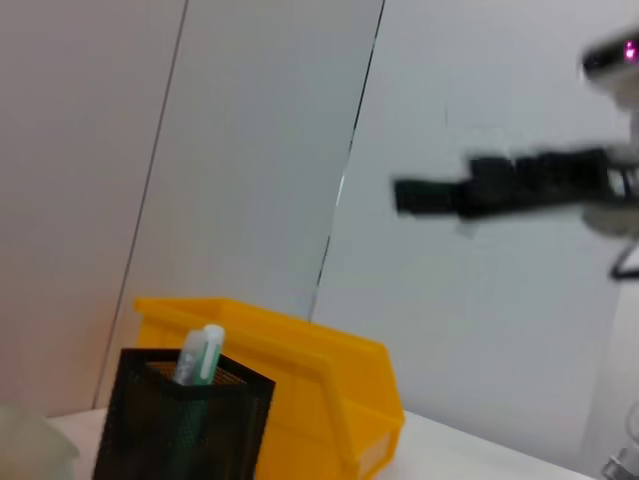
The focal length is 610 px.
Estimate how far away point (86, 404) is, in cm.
57.0
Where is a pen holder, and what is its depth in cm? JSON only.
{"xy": [170, 430], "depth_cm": 34.0}
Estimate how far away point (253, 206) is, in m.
0.740
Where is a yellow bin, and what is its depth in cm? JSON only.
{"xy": [335, 417], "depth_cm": 43.8}
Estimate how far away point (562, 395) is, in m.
0.795
